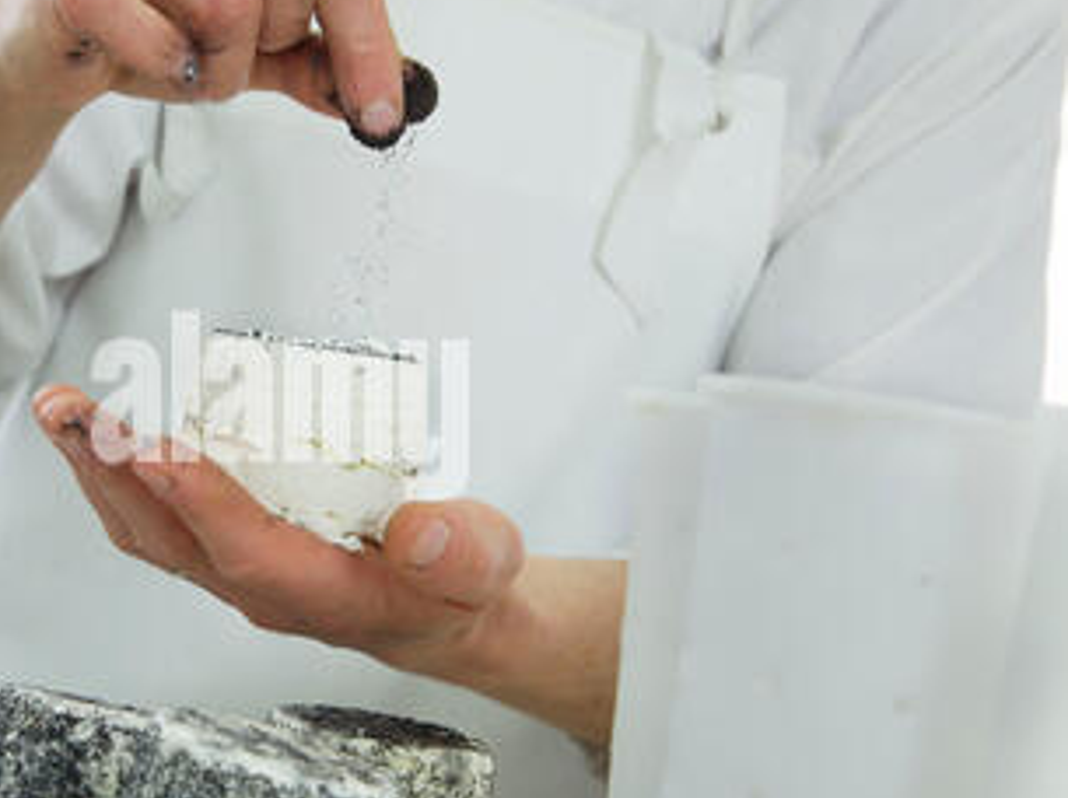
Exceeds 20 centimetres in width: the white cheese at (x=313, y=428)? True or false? False.
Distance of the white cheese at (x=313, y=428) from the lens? Roughly 83.0 centimetres.
